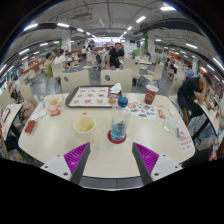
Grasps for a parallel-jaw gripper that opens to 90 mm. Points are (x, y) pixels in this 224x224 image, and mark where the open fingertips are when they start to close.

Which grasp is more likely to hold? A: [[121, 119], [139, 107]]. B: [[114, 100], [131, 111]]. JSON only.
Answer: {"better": "B", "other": "misses"}

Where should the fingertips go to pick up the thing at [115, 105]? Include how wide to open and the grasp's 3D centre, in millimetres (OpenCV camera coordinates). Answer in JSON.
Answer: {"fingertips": [[111, 106], [132, 106]], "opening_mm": 66, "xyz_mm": [29, -15, 270]}

